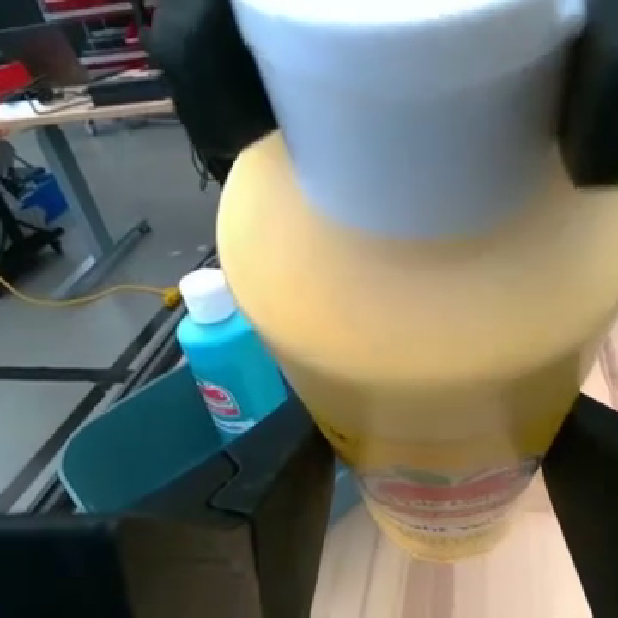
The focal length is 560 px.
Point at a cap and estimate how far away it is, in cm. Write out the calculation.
Location: (203, 285)
Opposite edges: (196, 269), (216, 321)
Size in the image = sqrt((216 - 196)^2 + (321 - 269)^2) = 56 px
Actual size: about 3.2 cm
Depth = focal length * actual size / size in the image = 560 * 3.2 / 56 = 32.0 cm
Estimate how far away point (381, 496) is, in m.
0.094
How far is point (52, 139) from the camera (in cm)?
240.1
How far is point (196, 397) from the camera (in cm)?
39.4
